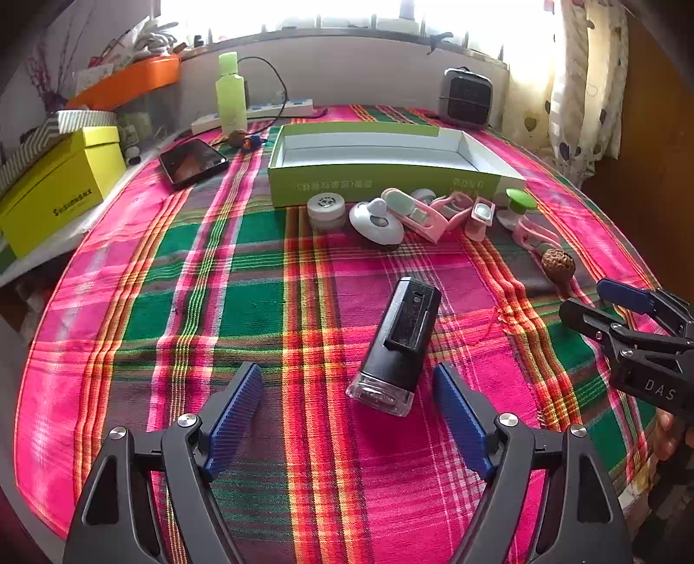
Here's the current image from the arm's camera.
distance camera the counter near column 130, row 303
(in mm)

144 mm

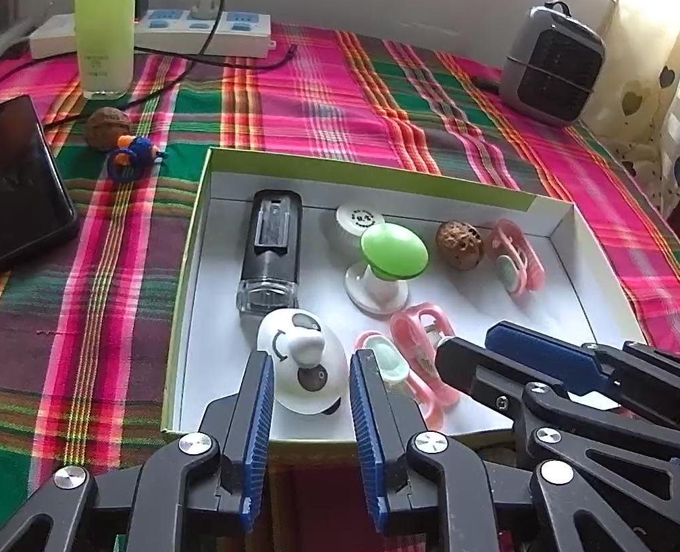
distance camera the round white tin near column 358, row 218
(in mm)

215 mm

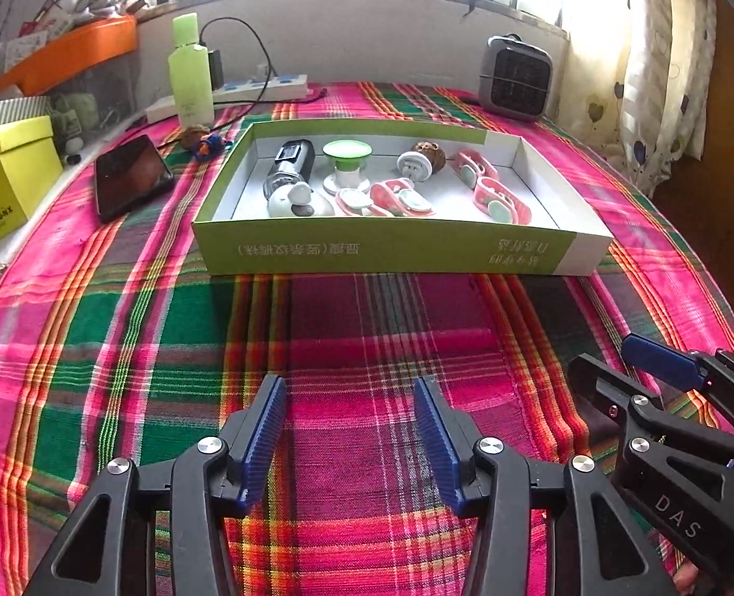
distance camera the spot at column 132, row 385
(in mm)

117 mm

